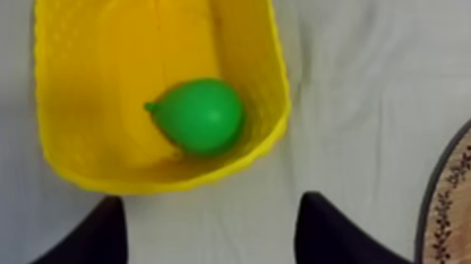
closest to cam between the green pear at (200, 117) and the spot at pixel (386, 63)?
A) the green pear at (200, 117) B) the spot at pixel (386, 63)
A
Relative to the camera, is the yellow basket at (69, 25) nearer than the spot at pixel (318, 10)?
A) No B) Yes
B
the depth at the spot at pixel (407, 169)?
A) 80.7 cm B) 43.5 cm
B
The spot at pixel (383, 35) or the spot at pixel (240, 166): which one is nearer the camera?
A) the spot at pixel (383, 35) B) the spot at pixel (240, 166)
B
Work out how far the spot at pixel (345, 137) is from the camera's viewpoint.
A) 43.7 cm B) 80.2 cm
A
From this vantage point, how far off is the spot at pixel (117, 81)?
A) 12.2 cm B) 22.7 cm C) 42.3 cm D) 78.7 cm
C
